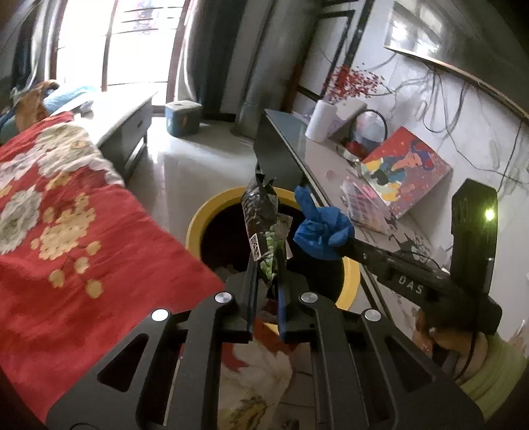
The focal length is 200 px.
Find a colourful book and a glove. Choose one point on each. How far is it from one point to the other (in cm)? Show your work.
Colourful book: at (403, 169), depth ≈ 62.7 cm
Glove: at (326, 229), depth ≈ 18.9 cm
Gap in the image plane ≈ 49.4 cm
Depth gap = 62.7 - 18.9 = 43.8 cm
Straight-line distance = √(gap in the image plane² + depth gap²) = √(49.4² + 43.8²) = 66.0 cm
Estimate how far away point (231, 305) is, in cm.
7.3
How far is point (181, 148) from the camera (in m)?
1.386
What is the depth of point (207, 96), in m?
1.597
